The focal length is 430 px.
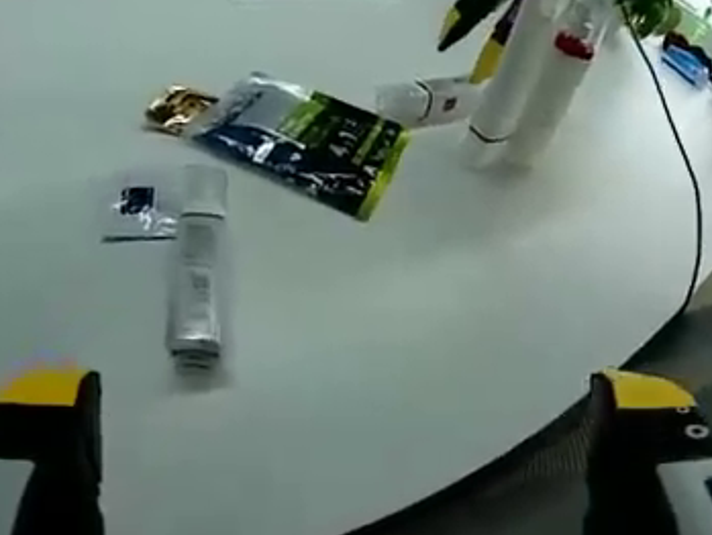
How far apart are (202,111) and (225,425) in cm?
25.4

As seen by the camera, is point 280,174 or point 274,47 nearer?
point 280,174

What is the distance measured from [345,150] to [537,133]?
0.566 feet

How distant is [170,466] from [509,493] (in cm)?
17.7

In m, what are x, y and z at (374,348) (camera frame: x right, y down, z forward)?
(0.011, 0.047, 0.245)

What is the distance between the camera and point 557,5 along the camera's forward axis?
245 millimetres

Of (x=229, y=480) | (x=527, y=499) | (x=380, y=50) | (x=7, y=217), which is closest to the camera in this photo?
(x=229, y=480)

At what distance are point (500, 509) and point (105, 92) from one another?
43.8 centimetres

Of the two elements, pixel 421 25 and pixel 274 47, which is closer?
pixel 274 47

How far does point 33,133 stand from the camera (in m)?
0.273

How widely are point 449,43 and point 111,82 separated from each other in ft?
1.126

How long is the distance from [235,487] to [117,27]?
48.9 cm

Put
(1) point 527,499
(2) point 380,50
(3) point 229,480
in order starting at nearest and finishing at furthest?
(3) point 229,480 → (1) point 527,499 → (2) point 380,50

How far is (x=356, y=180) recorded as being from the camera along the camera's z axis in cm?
31.7

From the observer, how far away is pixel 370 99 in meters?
0.394

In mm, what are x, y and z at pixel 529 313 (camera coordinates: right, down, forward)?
(119, 35, 281)

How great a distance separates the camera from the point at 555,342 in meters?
0.271

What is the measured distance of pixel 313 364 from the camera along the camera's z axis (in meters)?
0.231

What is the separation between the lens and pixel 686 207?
42.2 cm

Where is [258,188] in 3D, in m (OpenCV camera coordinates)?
(-0.069, -0.054, 0.295)

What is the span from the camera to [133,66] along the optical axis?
0.351m

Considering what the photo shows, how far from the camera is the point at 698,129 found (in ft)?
2.030
